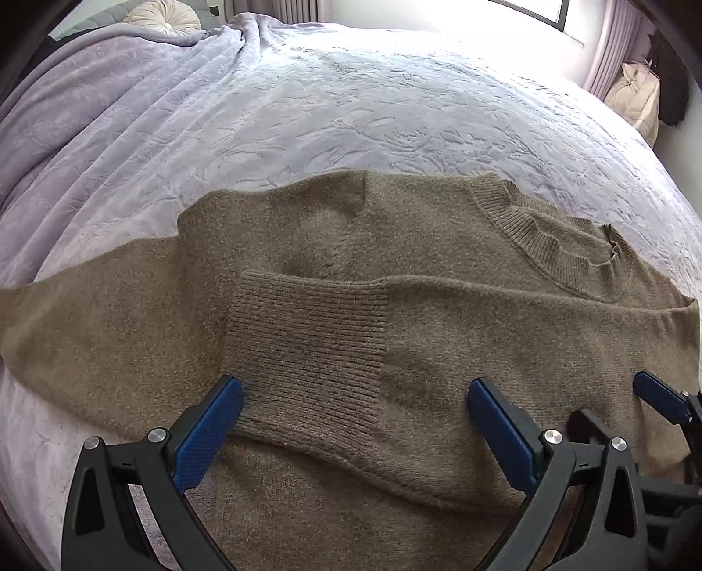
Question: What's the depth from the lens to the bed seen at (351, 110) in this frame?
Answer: 9.7 inches.

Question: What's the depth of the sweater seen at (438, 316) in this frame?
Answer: 4.9 inches.

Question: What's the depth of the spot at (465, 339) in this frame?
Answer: 4.7 inches.

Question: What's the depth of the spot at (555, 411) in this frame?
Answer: 3.8 inches.

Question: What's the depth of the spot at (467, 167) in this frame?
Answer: 7.5 inches.

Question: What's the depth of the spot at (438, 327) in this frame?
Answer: 4.8 inches.

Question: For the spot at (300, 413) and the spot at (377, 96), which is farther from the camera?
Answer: The spot at (377, 96).

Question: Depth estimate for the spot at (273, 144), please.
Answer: 8.6 inches.

